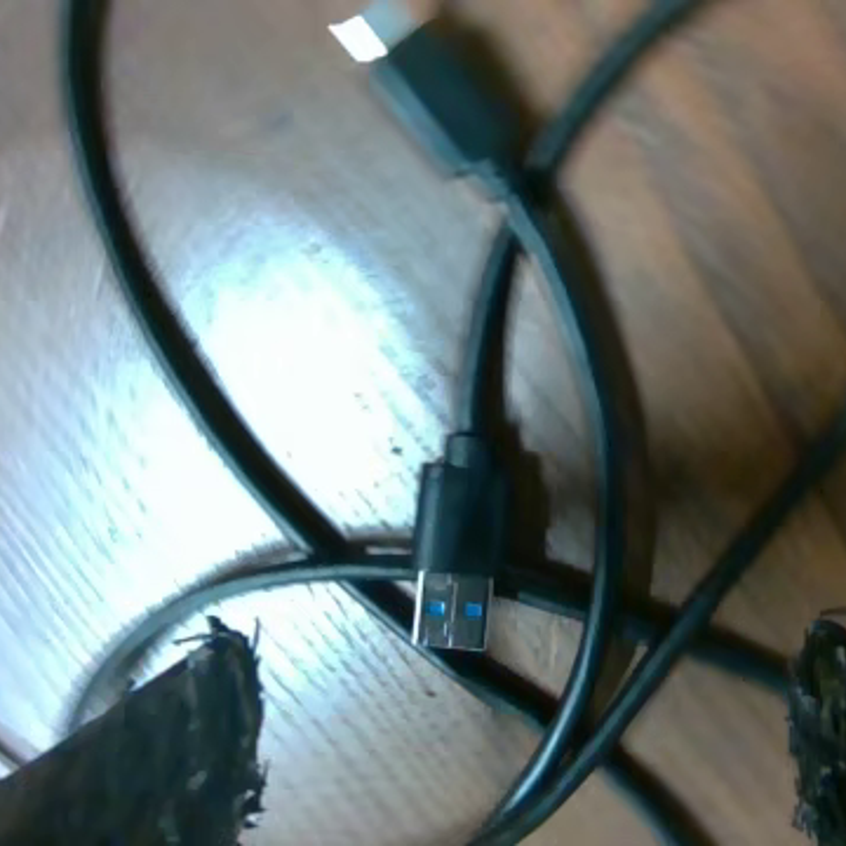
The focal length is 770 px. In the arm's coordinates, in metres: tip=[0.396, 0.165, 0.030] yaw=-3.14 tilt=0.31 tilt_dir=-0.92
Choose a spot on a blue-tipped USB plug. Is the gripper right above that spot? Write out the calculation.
Blue-tipped USB plug: pixel (457, 572)
Going straight down, the gripper lands at: (554, 585)
Gap right in the image ≈ -0.016 m
Gap up in the image ≈ 0.003 m
Image right, in the arm's axes = (cos(yaw), sin(yaw)) = (cos(-3.14), sin(-3.14)) = (-1.000, -0.002)
Image up, in the arm's axes = (-sin(yaw), cos(yaw)) = (0.002, -1.000)
Move = gap right × image right + gap up × image up = -0.016 × (-1.000, -0.002) + 0.003 × (0.002, -1.000) = (0.016, -0.003) m
Goal = tip + move = (0.396, 0.165) + (0.016, -0.003) = (0.412, 0.162) m
Length of the move = √(0.016² + (-0.003)²) = 0.016 m
Lined up (within 0.02 m)? 0.016 < 0.02, so yes
